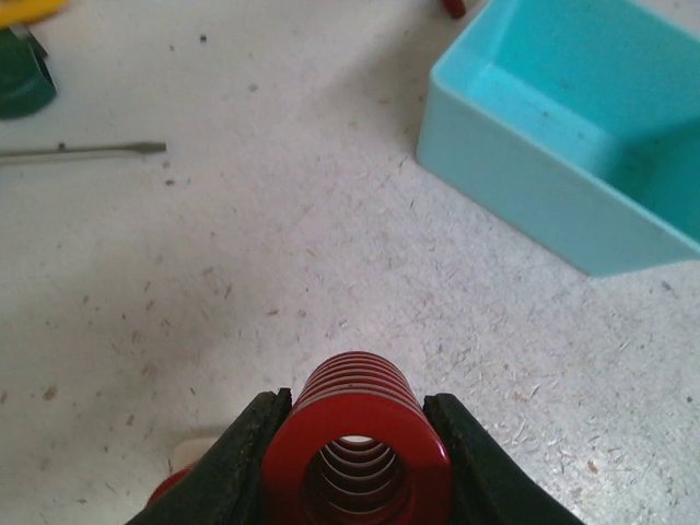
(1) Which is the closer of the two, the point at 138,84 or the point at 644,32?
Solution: point at 644,32
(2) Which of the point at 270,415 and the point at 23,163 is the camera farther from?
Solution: point at 23,163
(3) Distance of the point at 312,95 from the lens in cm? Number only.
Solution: 26.4
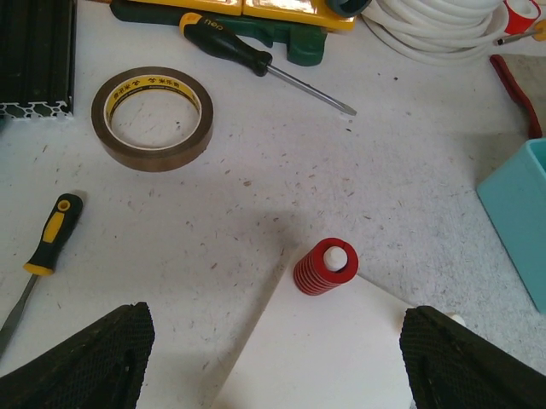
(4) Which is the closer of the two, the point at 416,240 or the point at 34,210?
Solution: point at 34,210
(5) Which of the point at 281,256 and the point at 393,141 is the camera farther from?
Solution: point at 393,141
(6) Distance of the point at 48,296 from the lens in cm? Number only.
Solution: 22.9
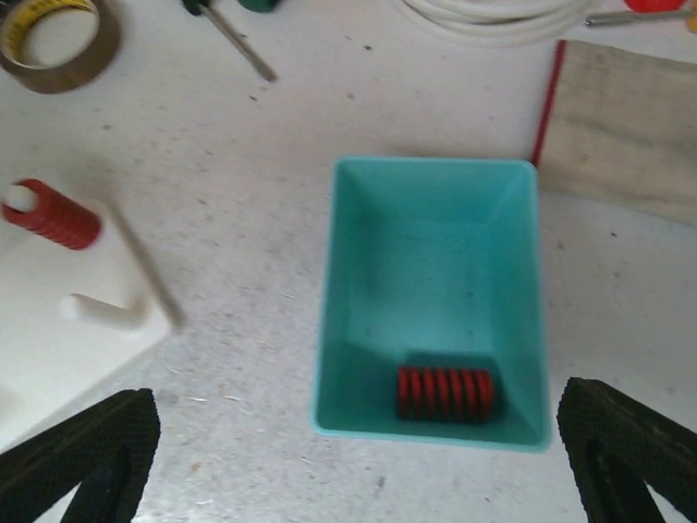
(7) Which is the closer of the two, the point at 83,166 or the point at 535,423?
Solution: point at 535,423
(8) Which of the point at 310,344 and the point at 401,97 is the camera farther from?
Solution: point at 401,97
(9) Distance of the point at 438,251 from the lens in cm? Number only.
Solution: 28.3
